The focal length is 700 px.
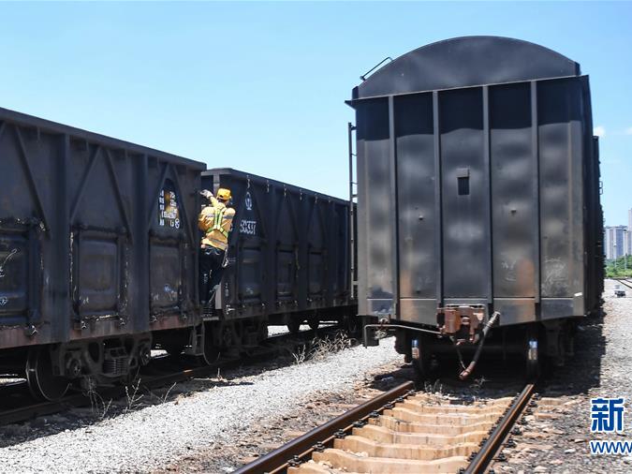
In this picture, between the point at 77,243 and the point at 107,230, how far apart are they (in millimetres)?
602

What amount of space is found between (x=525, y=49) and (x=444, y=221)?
2288 millimetres

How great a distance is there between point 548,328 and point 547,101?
2754mm

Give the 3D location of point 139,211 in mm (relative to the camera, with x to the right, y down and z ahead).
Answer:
(-2356, -345, 9334)

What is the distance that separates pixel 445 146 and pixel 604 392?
3.68m

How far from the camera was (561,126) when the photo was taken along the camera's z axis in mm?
8228

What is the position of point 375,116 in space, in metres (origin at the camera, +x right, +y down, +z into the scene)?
(0.78, -1.57, 9.13)

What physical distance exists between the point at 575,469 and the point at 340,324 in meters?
13.1

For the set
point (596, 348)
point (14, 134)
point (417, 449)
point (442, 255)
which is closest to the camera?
point (417, 449)

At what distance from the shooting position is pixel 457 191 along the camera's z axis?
870cm

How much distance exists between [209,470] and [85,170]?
4.30 meters

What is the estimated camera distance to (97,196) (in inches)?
339

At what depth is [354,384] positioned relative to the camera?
9703 mm

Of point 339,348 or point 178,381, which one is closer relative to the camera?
point 178,381

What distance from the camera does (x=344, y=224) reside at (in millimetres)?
17610

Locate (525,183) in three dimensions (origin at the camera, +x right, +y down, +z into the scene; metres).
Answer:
(2.52, -0.65, 8.38)

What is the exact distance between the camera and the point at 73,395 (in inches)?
337

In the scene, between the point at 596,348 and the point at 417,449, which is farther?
the point at 596,348

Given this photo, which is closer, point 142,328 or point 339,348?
point 142,328

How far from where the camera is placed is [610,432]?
6.80 meters

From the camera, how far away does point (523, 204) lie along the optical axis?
840 centimetres

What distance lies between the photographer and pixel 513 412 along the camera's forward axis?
7158 millimetres

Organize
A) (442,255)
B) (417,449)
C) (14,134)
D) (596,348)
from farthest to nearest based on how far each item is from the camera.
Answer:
(596,348) > (442,255) > (14,134) > (417,449)
